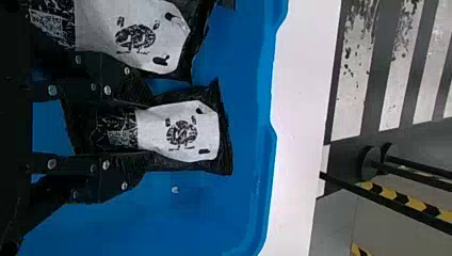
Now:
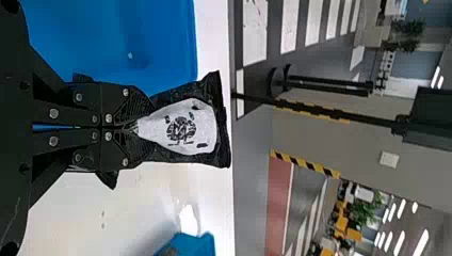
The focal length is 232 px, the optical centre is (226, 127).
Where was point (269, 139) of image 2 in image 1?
[352, 229]
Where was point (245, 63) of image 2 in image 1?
[333, 138]
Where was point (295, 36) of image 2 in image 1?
[400, 112]
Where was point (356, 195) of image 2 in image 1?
out of view
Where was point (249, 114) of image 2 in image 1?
[330, 196]
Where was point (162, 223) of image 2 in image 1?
out of view
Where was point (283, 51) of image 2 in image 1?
[382, 128]
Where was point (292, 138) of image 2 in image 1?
[386, 237]
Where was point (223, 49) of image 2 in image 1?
[314, 169]
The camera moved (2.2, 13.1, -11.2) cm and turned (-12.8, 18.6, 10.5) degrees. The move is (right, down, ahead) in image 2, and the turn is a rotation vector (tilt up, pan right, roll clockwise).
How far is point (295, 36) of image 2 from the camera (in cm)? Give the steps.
In image 1: (400, 112)
Lens distortion: small
Without the rotation = (400, 112) rotated by (12.8, -18.6, -10.5) degrees = (299, 43)
Parallax in y = 43 − 36 = 7 px, too small to triangulate
Depth ≈ 266.6 cm
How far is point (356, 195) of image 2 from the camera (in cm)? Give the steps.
In image 1: out of view, so can't triangulate
Depth ≈ 886.8 cm
